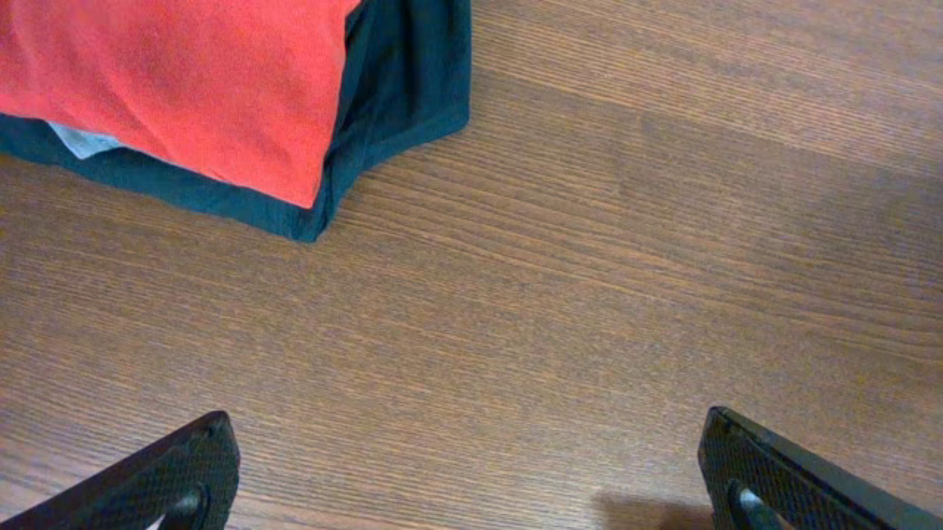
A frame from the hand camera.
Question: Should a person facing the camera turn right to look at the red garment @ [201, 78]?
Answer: Yes

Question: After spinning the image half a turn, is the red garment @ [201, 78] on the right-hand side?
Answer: Yes

